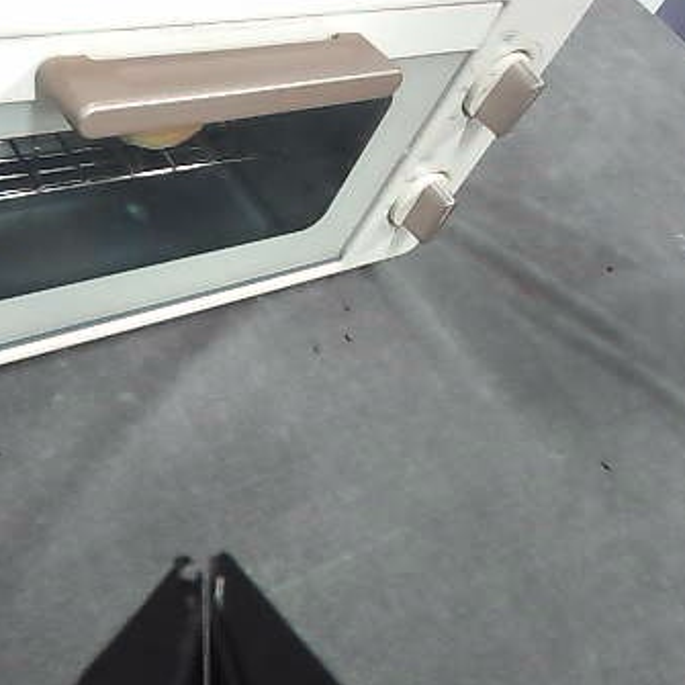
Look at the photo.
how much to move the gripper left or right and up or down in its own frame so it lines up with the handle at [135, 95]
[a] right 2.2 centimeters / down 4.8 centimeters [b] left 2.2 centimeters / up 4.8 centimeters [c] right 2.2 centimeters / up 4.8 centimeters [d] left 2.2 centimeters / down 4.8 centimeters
[b]

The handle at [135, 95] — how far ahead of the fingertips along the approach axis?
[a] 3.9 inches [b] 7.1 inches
[b]

